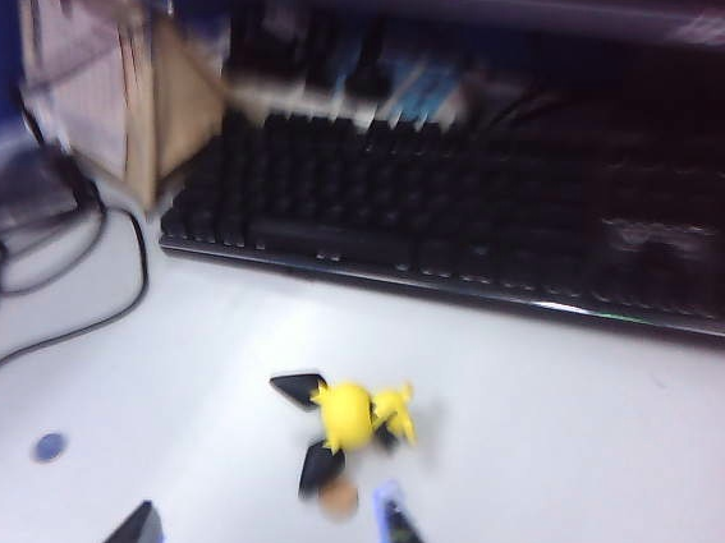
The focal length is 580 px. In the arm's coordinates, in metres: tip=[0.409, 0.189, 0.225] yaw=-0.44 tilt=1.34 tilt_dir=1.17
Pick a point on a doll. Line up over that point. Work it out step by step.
Doll: at (356, 410)
Going straight down, the gripper lands: below the image
Gap right in the image ≈ -0.002 m
Gap up in the image ≈ 0.124 m
Image right, in the arm's axes = (cos(yaw), sin(yaw)) = (cos(-0.44), sin(-0.44)) = (0.905, -0.426)
Image up, in the arm's axes = (-sin(yaw), cos(yaw)) = (0.426, 0.905)
Move = gap right × image right + gap up × image up = -0.002 × (0.905, -0.426) + 0.124 × (0.426, 0.905) = (0.051, 0.113) m
Goal = tip + move = (0.409, 0.189) + (0.051, 0.113) = (0.460, 0.302) m
Distance to move = √(0.051² + 0.113²) = 0.124 m
Already lined up (within 0.02 m)? 0.124 ≥ 0.02, so no
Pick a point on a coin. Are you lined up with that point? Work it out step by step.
Coin: at (339, 498)
Going straight down, the gripper lands: below the image
Gap right in the image ≈ -0.015 m
Gap up in the image ≈ 0.090 m
Image right, in the arm's axes = (cos(yaw), sin(yaw)) = (cos(-0.44), sin(-0.44)) = (0.905, -0.426)
Image up, in the arm's axes = (-sin(yaw), cos(yaw)) = (0.426, 0.905)
Move = gap right × image right + gap up × image up = -0.015 × (0.905, -0.426) + 0.090 × (0.426, 0.905) = (0.025, 0.088) m
Goal = tip + move = (0.409, 0.189) + (0.025, 0.088) = (0.434, 0.277) m
Distance to move = √(0.025² + 0.088²) = 0.091 m
Lined up (within 0.02 m)? 0.091 ≥ 0.02, so no
